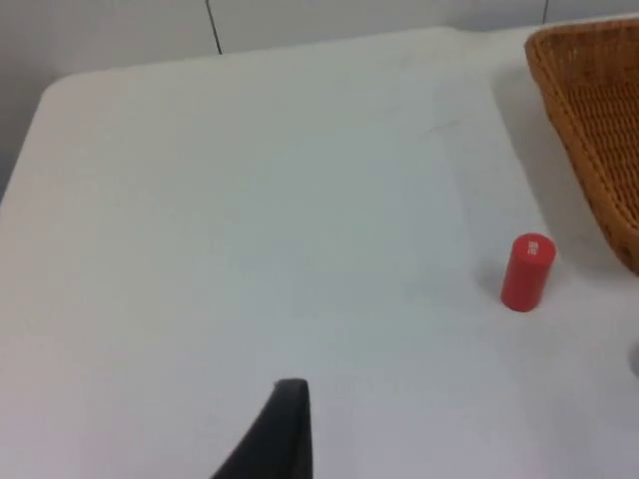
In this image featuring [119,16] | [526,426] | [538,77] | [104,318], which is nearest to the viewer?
[526,426]

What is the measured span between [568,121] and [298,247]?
259 mm

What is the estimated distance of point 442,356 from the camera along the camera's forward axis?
0.449 meters

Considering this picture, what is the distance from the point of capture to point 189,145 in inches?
25.28

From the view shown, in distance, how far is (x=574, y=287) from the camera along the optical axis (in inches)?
18.95

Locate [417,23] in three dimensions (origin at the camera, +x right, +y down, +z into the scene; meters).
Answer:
(0.116, -0.280, 0.760)

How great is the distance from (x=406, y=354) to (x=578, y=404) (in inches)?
4.69

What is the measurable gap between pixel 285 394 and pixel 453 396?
0.313 metres

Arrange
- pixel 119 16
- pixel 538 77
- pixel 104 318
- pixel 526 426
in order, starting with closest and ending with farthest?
1. pixel 526 426
2. pixel 104 318
3. pixel 538 77
4. pixel 119 16

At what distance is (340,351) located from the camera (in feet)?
1.502

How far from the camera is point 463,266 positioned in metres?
0.503

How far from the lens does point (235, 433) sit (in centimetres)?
42.1

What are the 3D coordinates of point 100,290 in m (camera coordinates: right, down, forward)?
(-0.187, 0.034, 0.517)

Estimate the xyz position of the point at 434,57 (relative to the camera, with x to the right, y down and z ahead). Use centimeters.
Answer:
(12.9, -22.4, 71.5)

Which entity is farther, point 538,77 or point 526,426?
point 538,77

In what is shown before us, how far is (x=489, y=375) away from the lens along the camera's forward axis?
1.429 ft

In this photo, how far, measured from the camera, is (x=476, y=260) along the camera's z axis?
0.506 meters

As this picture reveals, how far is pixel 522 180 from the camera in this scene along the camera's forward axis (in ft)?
1.856

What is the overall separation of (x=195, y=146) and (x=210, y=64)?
0.157 meters

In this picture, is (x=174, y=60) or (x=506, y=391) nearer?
(x=506, y=391)

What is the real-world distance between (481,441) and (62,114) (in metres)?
0.569

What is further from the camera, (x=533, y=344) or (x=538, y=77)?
(x=538, y=77)

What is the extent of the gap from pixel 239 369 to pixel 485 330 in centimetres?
18.6
